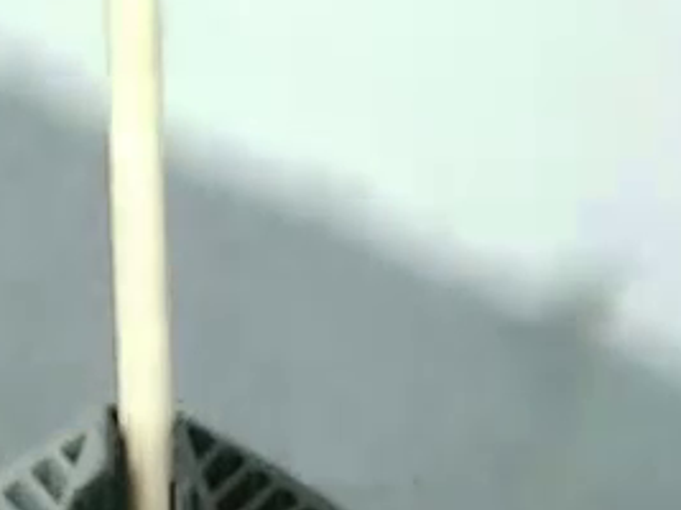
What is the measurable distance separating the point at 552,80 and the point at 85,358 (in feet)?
0.754

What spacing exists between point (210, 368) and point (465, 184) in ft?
0.545

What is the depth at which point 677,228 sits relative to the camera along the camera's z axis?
52.1 centimetres

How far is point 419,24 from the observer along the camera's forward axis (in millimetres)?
507

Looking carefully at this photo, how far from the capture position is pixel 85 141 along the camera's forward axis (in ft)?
1.737

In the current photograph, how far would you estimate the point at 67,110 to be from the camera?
1.787ft

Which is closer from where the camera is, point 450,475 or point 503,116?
point 450,475

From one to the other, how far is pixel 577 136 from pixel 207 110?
0.583 ft

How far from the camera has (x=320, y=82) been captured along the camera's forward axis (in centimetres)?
53.9

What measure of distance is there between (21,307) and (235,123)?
0.551 ft

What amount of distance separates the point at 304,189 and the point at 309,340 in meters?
0.097

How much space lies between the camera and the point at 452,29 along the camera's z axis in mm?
504

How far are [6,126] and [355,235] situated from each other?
0.556 ft

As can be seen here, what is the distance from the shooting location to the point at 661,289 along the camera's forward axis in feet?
1.770

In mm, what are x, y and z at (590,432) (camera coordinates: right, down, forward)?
(99, 71, 468)

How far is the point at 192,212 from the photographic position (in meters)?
0.511

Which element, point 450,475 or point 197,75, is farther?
point 197,75

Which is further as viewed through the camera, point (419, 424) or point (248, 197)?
point (248, 197)

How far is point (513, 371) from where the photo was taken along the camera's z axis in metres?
0.483

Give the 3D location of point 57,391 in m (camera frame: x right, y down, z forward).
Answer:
(-0.104, 0.050, 0.415)

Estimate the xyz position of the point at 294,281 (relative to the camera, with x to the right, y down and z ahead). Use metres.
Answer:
(-0.020, 0.011, 0.492)
